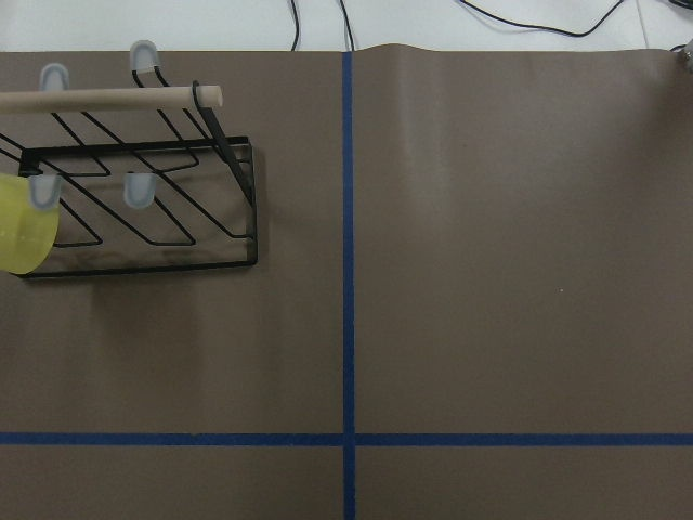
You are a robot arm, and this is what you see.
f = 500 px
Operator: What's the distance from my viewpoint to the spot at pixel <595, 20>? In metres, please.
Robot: 0.688
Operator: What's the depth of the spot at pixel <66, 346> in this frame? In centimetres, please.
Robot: 45.8
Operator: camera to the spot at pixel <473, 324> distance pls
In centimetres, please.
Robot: 46.2
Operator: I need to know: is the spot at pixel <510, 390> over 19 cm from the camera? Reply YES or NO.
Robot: YES
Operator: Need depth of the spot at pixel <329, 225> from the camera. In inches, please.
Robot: 19.3
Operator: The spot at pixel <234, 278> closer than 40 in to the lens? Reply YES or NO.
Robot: YES
